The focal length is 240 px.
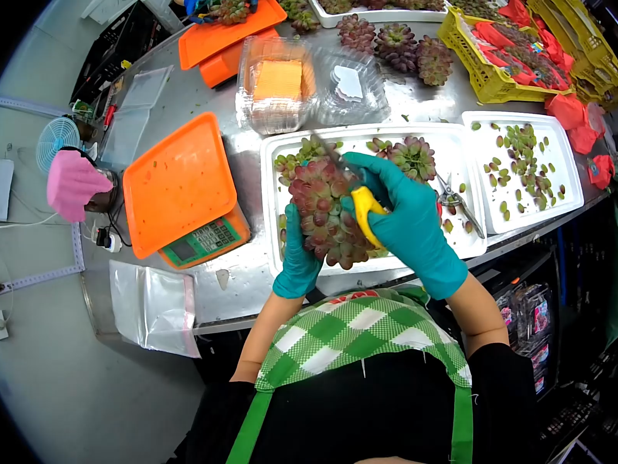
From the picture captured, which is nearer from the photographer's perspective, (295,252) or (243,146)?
(295,252)

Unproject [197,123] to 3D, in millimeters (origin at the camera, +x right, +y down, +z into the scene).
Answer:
(-242, -231, 430)

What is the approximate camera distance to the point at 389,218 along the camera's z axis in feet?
0.64

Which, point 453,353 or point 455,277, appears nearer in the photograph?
point 453,353

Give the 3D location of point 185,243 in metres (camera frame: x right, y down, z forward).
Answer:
(-0.277, 0.023, 0.477)

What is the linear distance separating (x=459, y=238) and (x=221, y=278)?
562mm

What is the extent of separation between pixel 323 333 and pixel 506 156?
24.79 inches

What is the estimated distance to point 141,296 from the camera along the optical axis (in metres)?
0.55

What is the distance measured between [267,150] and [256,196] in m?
0.11

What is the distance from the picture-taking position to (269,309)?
0.33 metres

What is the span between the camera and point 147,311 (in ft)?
1.79

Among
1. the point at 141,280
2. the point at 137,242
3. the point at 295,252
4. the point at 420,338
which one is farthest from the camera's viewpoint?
the point at 141,280

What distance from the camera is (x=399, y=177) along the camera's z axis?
7.15 inches

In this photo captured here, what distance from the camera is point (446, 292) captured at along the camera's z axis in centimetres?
20.7

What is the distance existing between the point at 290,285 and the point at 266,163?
0.893 feet

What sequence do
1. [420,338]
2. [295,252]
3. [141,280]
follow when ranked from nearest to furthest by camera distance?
1. [420,338]
2. [295,252]
3. [141,280]

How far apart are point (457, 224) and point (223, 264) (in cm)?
55.1

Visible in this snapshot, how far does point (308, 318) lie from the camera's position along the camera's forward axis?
0.799 feet

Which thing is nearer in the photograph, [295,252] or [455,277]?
[455,277]

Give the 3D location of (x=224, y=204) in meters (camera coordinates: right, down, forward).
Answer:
(-0.155, -0.051, 0.416)

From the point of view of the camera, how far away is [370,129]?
44.9 centimetres

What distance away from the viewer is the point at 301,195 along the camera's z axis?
261mm

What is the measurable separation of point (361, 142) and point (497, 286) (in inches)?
19.99
